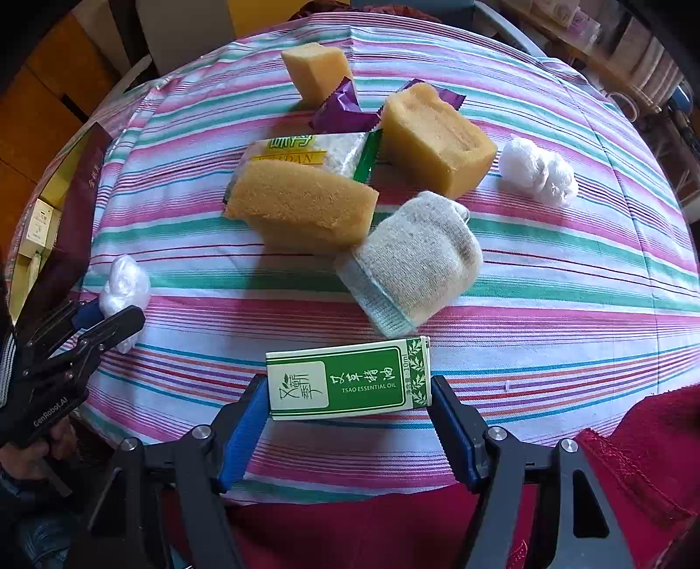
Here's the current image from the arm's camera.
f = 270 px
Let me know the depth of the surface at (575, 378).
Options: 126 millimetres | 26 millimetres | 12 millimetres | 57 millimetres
126 millimetres
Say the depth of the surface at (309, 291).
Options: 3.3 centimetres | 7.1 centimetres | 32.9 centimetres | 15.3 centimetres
15.3 centimetres
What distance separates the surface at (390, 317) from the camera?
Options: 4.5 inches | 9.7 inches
4.5 inches
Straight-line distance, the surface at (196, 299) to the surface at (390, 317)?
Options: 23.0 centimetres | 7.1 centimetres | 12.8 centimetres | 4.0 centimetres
12.8 centimetres
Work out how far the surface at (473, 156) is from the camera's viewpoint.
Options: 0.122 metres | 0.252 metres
0.122 metres
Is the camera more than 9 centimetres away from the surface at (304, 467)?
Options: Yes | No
Yes
